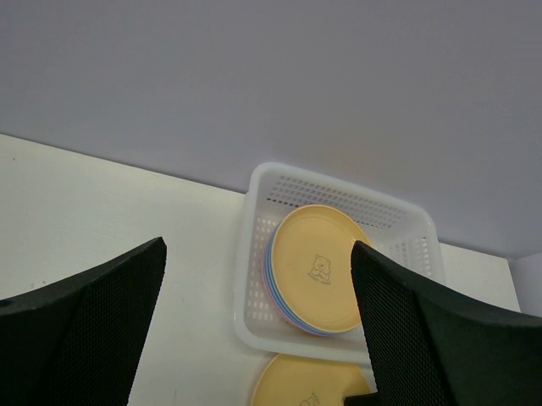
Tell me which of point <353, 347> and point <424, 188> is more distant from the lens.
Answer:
point <424, 188>
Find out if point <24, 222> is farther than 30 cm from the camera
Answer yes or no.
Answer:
yes
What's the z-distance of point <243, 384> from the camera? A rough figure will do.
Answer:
46 cm
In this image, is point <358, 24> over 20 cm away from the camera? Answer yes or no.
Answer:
yes
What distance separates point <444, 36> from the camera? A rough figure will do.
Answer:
31 cm
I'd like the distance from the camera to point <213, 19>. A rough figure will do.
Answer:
31 cm
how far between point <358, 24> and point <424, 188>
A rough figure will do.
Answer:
33 cm
